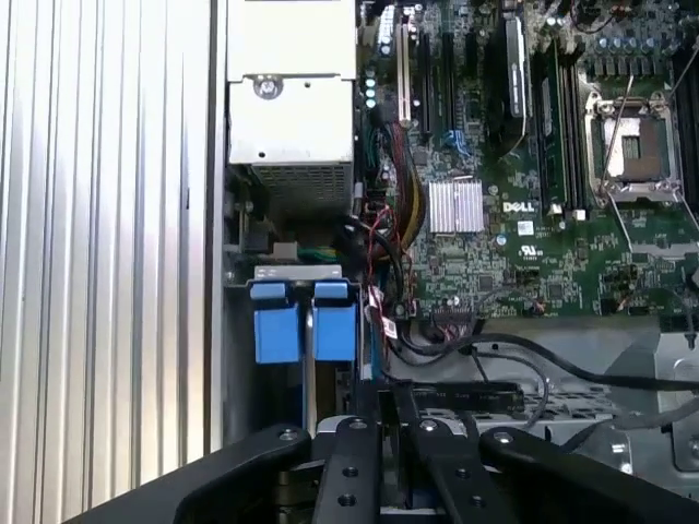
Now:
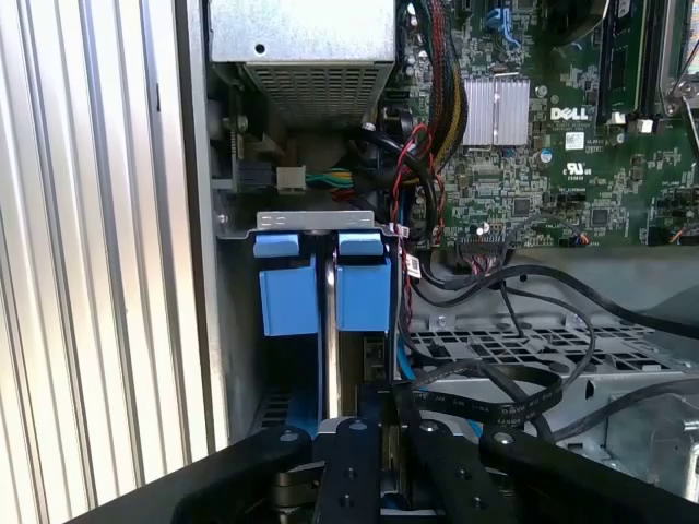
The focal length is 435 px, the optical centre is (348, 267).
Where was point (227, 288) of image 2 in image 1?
[230, 325]
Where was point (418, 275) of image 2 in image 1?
[395, 337]
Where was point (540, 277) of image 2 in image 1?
[508, 346]
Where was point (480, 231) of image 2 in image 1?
[450, 303]
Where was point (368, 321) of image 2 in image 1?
[338, 352]
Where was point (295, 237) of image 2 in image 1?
[282, 285]
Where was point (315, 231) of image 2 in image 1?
[298, 282]
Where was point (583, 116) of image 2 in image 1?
[530, 208]
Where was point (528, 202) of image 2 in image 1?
[491, 278]
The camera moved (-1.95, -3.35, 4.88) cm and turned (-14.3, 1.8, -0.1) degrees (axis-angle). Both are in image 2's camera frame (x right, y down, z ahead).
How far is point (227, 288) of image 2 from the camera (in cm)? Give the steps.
Match in image 1: (230, 325)
Lens distortion: small
Corrected for the turn = (230, 325) rotated by (14.3, -1.8, 0.1) degrees = (215, 216)
Parallax in y = 216 − 288 = -72 px
Pixels from centre = 216 − 267 = -51 px
Depth = (focal length × move down − pixels from centre × move ahead) ÷ parallax = (435 × (-3.35) − (-51) × 4.88) ÷ (-72) = (-1457.25 − (-248.88)) ÷ (-72) = -1208.37 ÷ (-72) = 16.8 cm
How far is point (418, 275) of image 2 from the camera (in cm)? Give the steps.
Match in image 1: (395, 337)
Lens distortion: small
Corrected for the turn = (395, 337) rotated by (14.3, -1.8, 0.1) degrees = (381, 228)
Parallax in y = 228 − 275 = -47 px
Pixels from centre = 228 − 267 = -39 px
Depth = (focal length × move down − pixels from centre × move ahead) ÷ parallax = (435 × (-3.35) − (-39) × 4.88) ÷ (-47) = (-1457.25 − (-190.32)) ÷ (-47) = -1266.93 ÷ (-47) = 27.0 cm
